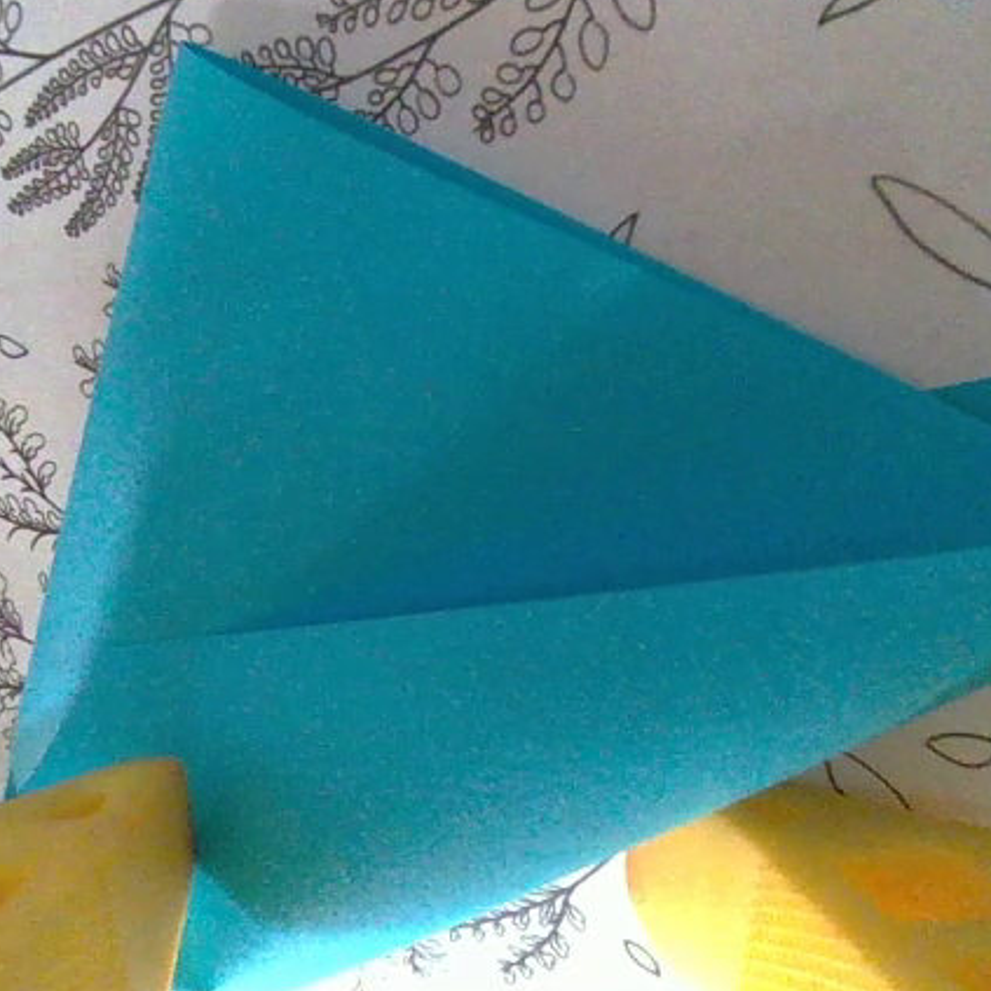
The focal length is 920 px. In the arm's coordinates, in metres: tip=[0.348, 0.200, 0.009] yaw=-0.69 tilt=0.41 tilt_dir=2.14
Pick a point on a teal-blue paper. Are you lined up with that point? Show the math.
Teal-blue paper: pixel (488, 547)
Spot straight below the gripper: (430, 800)
Gap right in the picture ≈ 0.007 m
Gap up in the picture ≈ 0.031 m
Picture right, in the arm's axes = (cos(yaw), sin(yaw)) = (cos(-0.69), sin(-0.69)) = (0.771, -0.637)
Picture up, in the arm's axes = (-sin(yaw), cos(yaw)) = (0.637, 0.771)
Move = gap right · picture right + gap up · picture up = 0.007 · (0.771, -0.637) + 0.031 · (0.637, 0.771) = (0.025, 0.019) m
New position = tip + move = (0.348, 0.200) + (0.025, 0.019) = (0.373, 0.219) m
Distance to move = √(0.025² + 0.019²) = 0.031 m
Lined up (within 0.02 m)? 0.031 ≥ 0.02, so no
